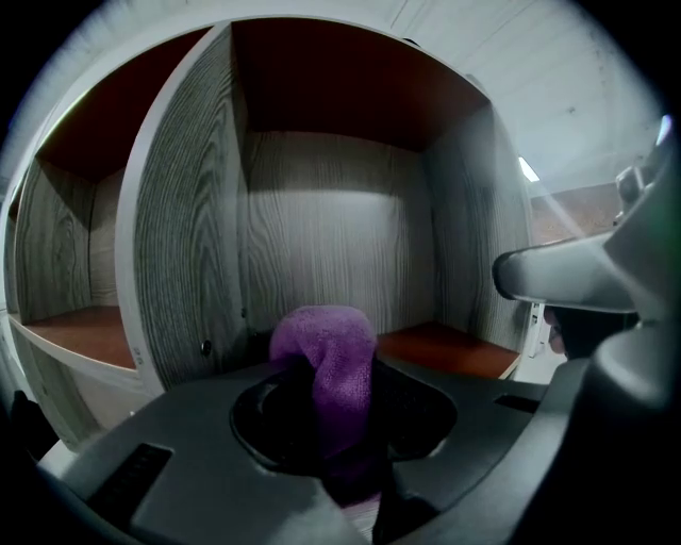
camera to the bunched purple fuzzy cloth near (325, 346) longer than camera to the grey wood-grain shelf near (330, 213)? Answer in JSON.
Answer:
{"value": false}
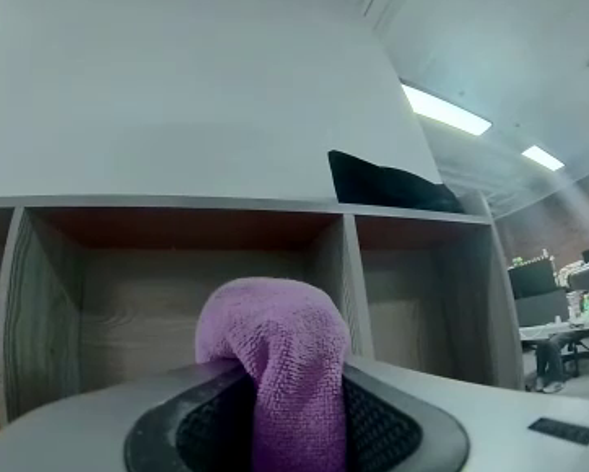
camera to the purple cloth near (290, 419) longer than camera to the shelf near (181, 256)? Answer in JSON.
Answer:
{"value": false}
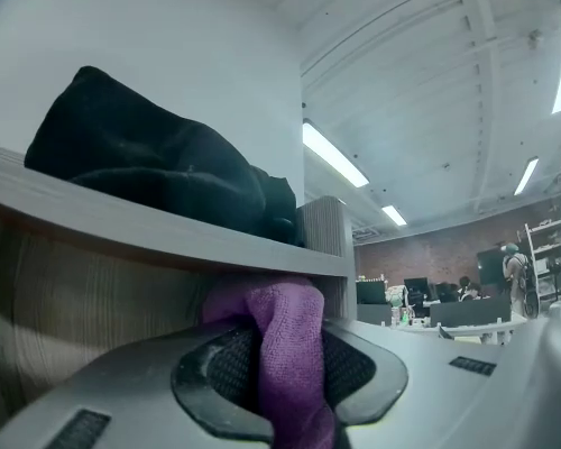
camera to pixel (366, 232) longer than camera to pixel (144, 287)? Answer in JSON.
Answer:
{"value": true}
